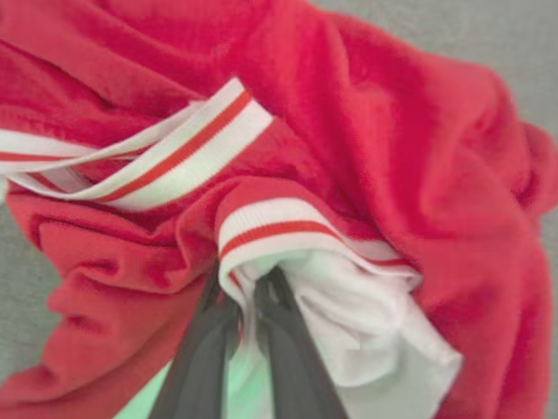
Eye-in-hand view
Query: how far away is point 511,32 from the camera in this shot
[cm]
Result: 20.1 centimeters
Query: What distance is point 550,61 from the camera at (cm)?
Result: 20.3 centimeters
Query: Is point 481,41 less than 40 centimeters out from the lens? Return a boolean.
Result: true
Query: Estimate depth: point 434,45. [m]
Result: 0.182 meters
